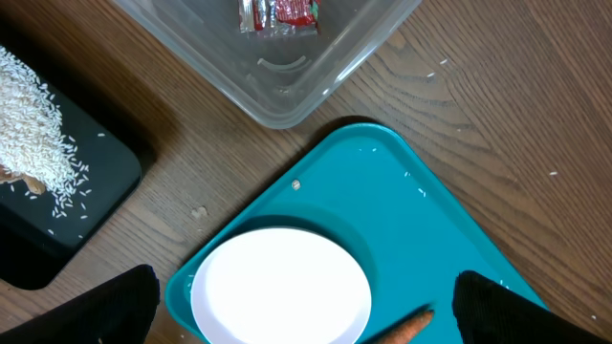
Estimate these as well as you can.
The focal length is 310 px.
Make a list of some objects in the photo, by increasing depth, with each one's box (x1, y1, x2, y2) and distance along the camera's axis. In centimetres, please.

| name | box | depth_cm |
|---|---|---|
| red candy packet | [238, 0, 320, 36] | 21.2 |
| clear plastic container | [116, 0, 421, 129] | 26.9 |
| white rice pile | [0, 46, 77, 204] | 27.6 |
| teal plastic tray | [165, 123, 545, 344] | 30.4 |
| black tray | [0, 18, 153, 290] | 31.1 |
| white round bowl | [191, 227, 371, 344] | 33.0 |

